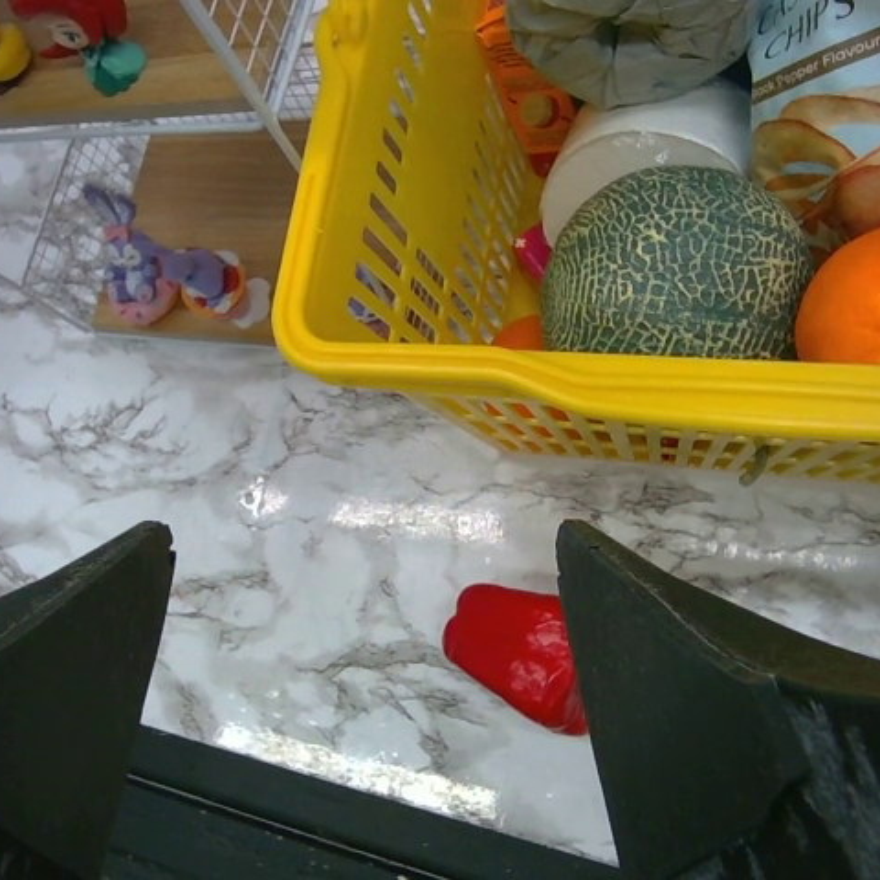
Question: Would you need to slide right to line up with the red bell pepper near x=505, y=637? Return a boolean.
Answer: True

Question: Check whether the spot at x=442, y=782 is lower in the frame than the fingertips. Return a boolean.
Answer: True

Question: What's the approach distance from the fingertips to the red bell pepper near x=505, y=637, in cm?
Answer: 8.2 centimetres

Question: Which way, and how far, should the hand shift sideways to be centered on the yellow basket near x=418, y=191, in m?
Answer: Right 0.021 metres

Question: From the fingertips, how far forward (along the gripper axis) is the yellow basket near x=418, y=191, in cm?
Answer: 22.0 centimetres

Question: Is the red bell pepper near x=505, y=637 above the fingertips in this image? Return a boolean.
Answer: False

